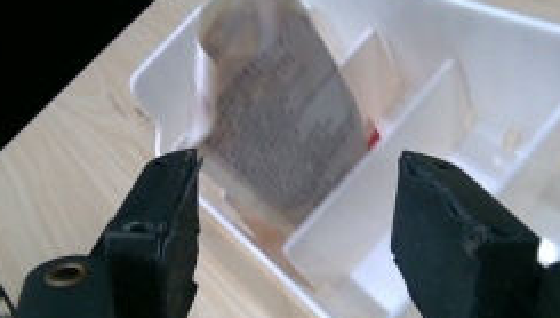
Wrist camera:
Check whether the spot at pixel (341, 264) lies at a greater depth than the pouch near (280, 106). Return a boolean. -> true
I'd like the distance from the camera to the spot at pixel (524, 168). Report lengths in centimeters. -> 20.8 cm
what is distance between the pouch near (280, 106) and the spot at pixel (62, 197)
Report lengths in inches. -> 10.6 in
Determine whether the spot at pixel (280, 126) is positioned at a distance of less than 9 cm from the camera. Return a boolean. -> false
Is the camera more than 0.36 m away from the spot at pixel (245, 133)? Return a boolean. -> false
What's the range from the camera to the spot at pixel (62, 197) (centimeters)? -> 40.3 cm
